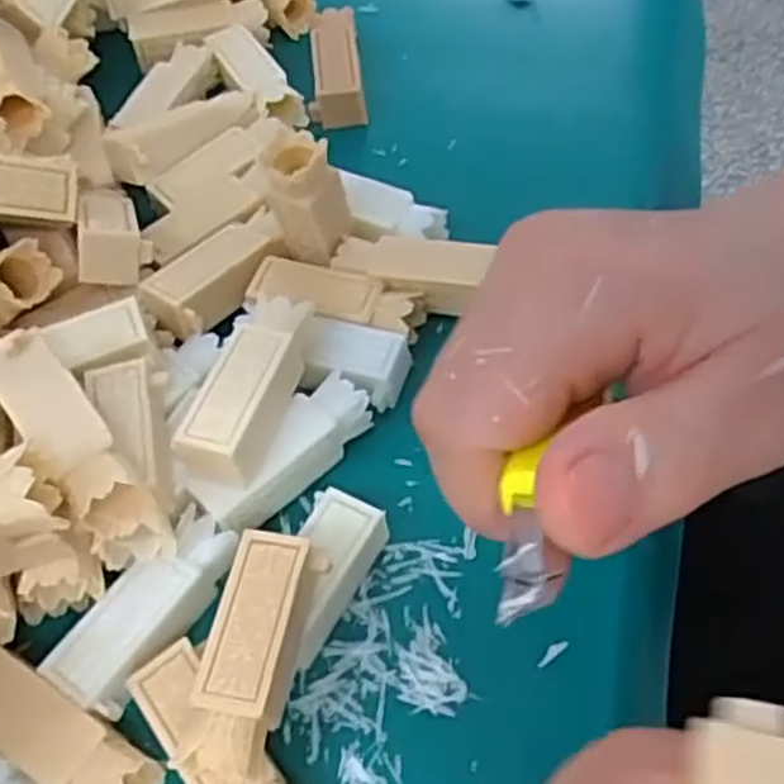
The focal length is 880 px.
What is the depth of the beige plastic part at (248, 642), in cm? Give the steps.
Edges: (281, 533), (213, 783)
Physical span ≈ 6.9 cm
Apparent span = √((281 - 213)² + (783 - 533)²) = 259 px
Depth = focal length · physical span / apparent span = 880 · 6.9 / 259 = 23.4 cm
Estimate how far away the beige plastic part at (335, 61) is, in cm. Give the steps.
Edges: (327, 8), (343, 128)
Physical span ≈ 5.5 cm
Apparent span = √((343 - 327)² + (128 - 8)²) = 121 px
Depth = focal length · physical span / apparent span = 880 · 5.5 / 121 = 40.0 cm
